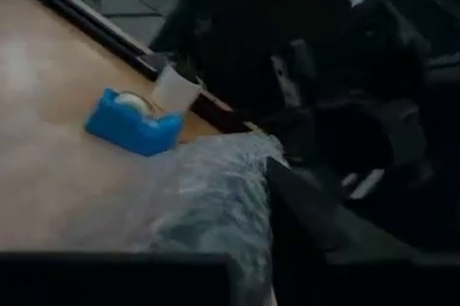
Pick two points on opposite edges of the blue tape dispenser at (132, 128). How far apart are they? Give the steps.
Real span ~ 5.9 cm
Opposite edges: (124, 147), (142, 107)
Span in the image = sqrt((142 - 124)**2 + (147 - 107)**2) = 44 px
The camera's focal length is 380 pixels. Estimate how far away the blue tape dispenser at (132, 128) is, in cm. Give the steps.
Depth = focal length * real span / span in the image = 380 * 5.9 / 44 = 51.0 cm
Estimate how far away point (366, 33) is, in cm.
38.2
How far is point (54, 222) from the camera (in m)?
0.34
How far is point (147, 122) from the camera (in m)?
0.52
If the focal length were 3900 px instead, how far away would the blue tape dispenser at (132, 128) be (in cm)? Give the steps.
Depth = focal length * real span / span in the image = 3900 * 5.9 / 44 = 523.0 cm
